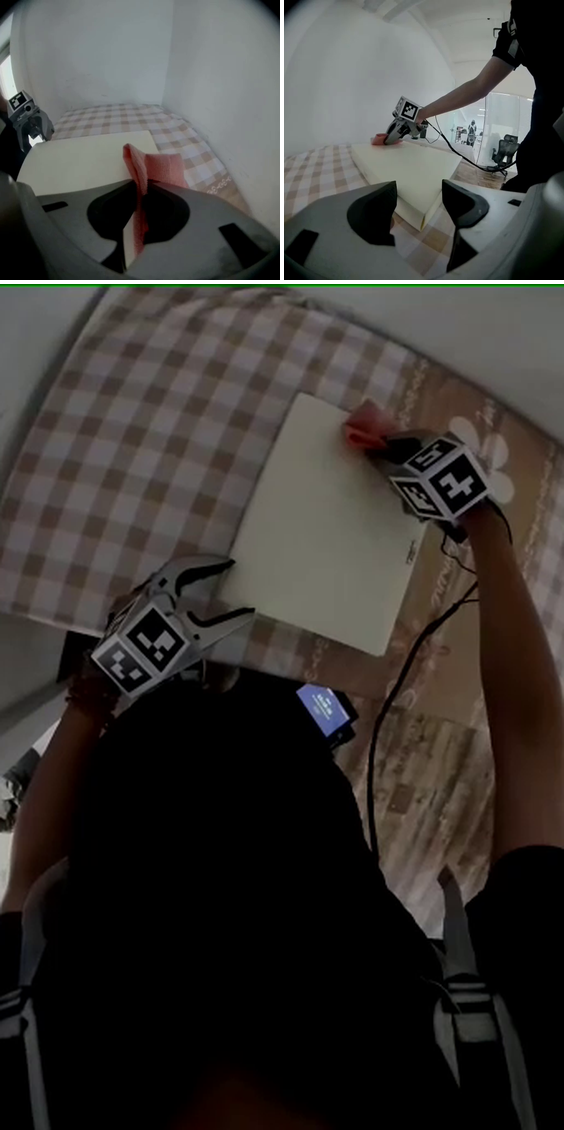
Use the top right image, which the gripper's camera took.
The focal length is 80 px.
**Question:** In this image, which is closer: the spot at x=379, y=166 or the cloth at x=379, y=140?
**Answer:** the spot at x=379, y=166

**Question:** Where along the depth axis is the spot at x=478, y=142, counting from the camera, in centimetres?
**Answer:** 245.0cm

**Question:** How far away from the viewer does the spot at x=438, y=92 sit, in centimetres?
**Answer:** 126.9cm

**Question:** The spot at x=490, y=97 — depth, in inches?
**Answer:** 80.8in

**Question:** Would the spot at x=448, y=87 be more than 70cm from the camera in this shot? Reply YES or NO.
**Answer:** YES

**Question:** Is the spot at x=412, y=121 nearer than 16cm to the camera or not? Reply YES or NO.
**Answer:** NO

